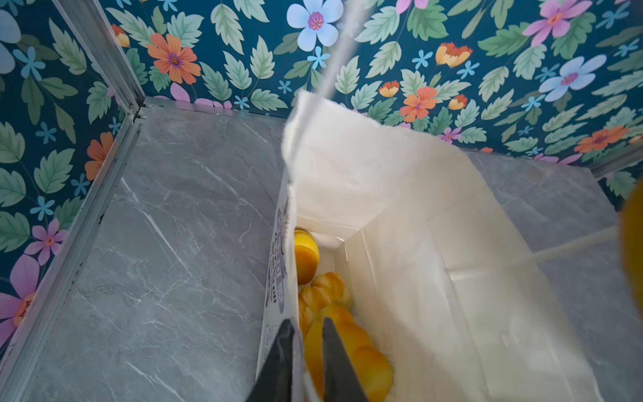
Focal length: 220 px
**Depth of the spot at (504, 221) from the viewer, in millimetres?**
138 millimetres.

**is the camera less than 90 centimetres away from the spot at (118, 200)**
Yes.

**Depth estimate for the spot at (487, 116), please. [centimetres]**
50.4 centimetres.

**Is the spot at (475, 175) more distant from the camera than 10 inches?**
No.

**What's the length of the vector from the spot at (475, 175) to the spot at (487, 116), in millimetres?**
493 millimetres.

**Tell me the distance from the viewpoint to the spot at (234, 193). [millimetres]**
401 millimetres.

